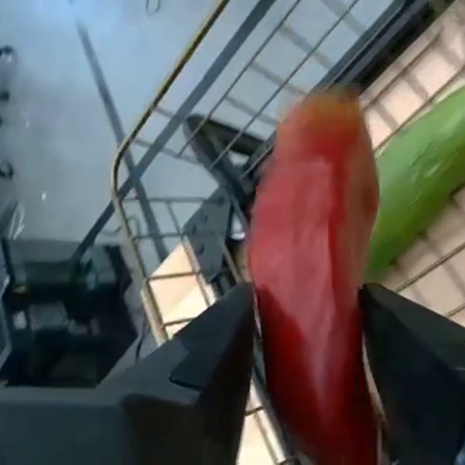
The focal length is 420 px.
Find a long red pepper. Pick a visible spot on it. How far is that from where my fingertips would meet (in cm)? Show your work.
Where the fingertips would meet: at (308, 310), depth ≈ 11.0 cm
Long red pepper: at (315, 200), depth ≈ 9.4 cm
Ahead = object depth - fingertip depth = 9.4 - 11.0 = -1.6 cm
Right of the fingertips ≈ 0.0 cm
Down from the fingertips ≈ -2.7 cm
Straight-line distance = √(ahead² + right² + down²) = √((-1.6)² + 0.0² + (-2.7)²) = 3.1 cm
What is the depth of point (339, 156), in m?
0.098
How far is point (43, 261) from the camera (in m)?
1.728
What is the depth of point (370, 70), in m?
0.276
